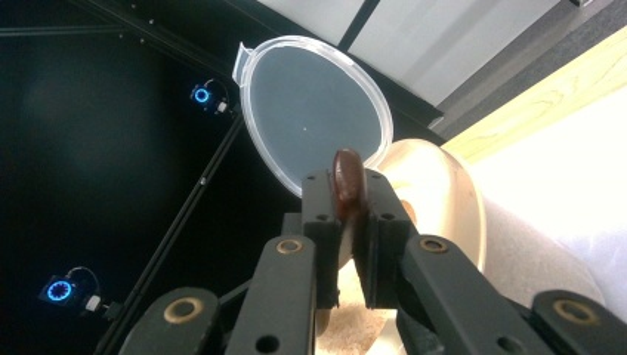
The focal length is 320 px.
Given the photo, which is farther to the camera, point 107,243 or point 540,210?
point 107,243

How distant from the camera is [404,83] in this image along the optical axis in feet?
6.30

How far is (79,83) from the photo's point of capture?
1195 mm

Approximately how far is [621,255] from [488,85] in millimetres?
1767

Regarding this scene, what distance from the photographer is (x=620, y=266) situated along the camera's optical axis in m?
0.21

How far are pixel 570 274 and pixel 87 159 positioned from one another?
1330 millimetres

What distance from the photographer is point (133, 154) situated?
1.19m

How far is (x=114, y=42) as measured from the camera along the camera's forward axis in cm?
131.3

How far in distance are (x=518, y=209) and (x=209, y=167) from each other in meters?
1.17

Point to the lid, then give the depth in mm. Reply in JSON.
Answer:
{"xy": [318, 104], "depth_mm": 234}

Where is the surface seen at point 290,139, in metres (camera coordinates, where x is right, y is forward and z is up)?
(-0.020, 0.287, 0.033)

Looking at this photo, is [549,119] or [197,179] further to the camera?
[197,179]

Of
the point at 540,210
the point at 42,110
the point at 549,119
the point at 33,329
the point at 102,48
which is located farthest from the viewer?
the point at 102,48

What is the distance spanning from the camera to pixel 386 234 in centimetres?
7.9

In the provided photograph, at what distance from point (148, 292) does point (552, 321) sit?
121.6 centimetres

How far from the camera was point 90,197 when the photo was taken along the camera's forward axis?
1.08 metres

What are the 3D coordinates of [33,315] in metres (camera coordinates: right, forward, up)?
(-0.809, 0.925, -0.402)

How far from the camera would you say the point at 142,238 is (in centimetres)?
110.3

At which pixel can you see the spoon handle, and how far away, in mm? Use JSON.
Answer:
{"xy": [346, 178], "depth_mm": 91}
